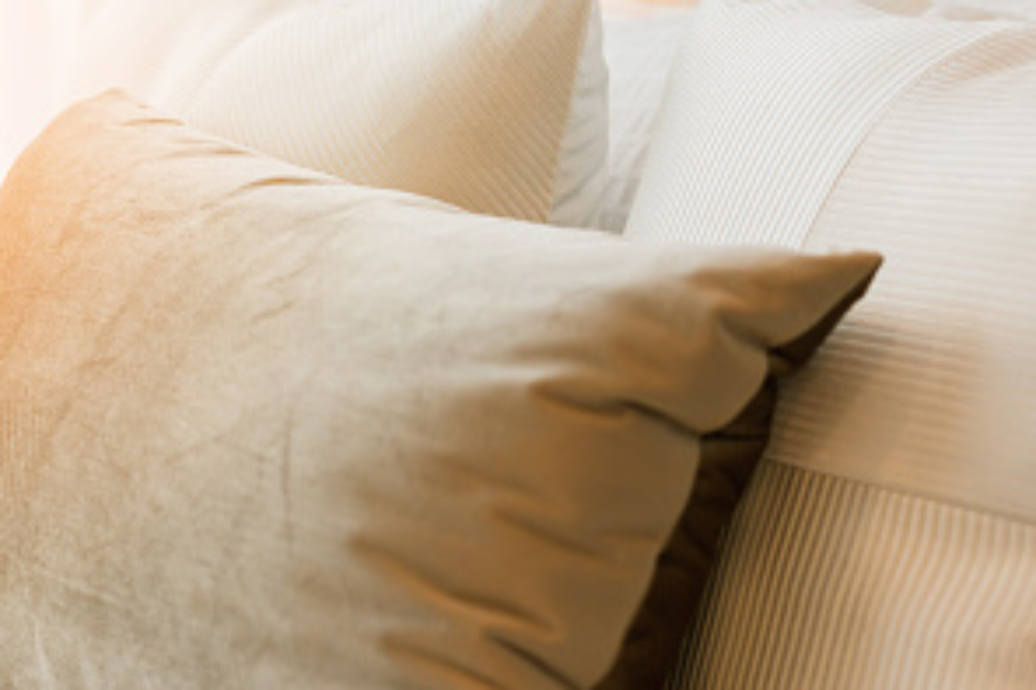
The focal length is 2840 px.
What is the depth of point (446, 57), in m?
1.961
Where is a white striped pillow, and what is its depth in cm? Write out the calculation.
Location: (372, 68)
Edges: (85, 19), (603, 117)
Size in the image = √((603 - 85)² + (117 - 19)²) = 527 px
Actual size ≈ 36.9 cm
Distance from the camera = focal length × actual size / size in the image = 2840 × 36.9 / 527 = 198.9 cm
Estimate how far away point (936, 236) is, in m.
1.546
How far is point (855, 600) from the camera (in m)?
1.519
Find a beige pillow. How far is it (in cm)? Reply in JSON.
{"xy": [313, 506], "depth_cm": 151.0}
